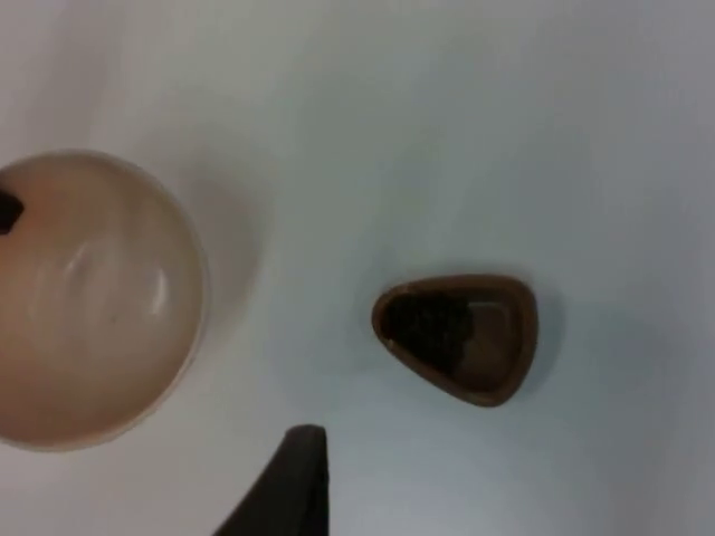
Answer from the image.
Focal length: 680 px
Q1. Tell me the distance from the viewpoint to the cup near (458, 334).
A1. ~40 cm

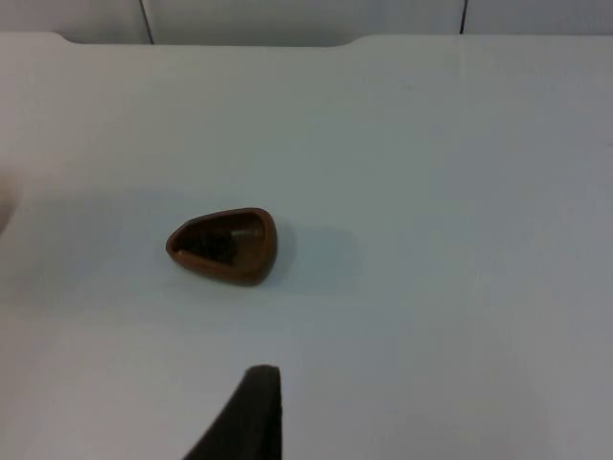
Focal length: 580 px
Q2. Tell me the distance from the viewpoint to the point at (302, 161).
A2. ~58 cm

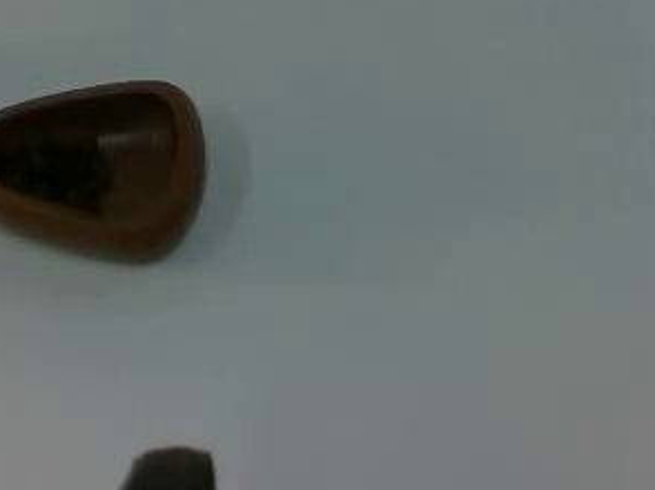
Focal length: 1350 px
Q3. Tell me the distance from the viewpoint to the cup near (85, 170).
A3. ~49 cm

